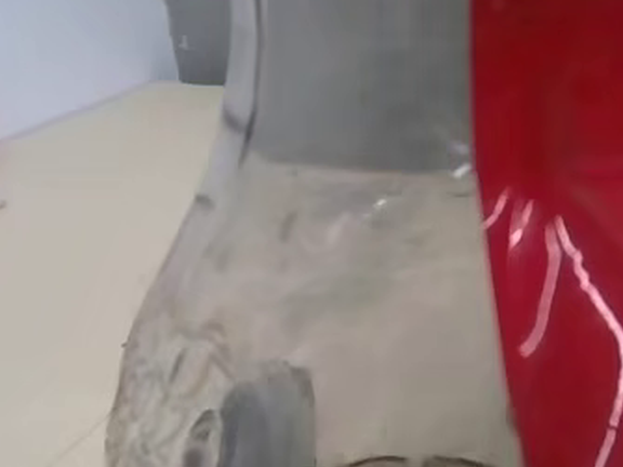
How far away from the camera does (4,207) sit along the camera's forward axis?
1.805ft

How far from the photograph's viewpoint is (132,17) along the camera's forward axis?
0.839 m

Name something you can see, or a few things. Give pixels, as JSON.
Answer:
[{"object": "red strip", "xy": [609, 393]}]

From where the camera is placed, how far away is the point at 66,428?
30.2cm

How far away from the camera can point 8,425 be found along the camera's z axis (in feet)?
1.011

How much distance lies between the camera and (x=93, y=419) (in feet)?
1.000

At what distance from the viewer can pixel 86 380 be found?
332 millimetres

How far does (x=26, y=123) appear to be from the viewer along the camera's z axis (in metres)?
0.730
